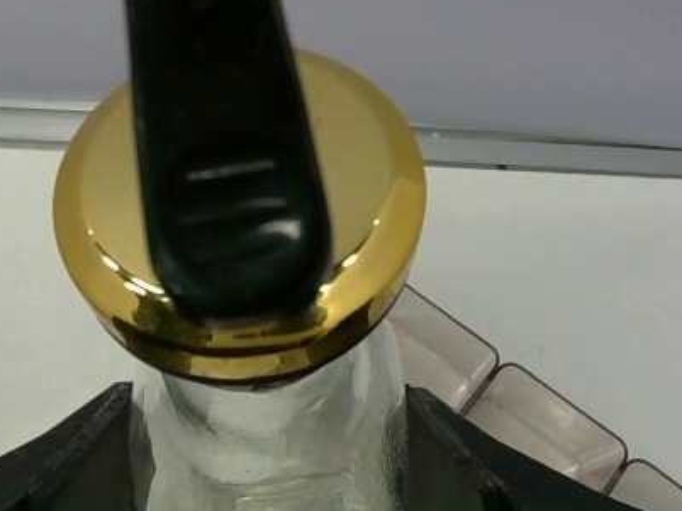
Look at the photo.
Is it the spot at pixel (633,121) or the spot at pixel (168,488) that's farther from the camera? the spot at pixel (633,121)
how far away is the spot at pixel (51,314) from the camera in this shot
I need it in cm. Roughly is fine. 42 centimetres
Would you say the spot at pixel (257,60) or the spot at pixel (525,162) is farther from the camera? the spot at pixel (525,162)
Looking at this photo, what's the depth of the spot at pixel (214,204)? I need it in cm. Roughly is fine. 7 centimetres
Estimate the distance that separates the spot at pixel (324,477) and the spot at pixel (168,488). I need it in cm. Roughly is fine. 3 centimetres
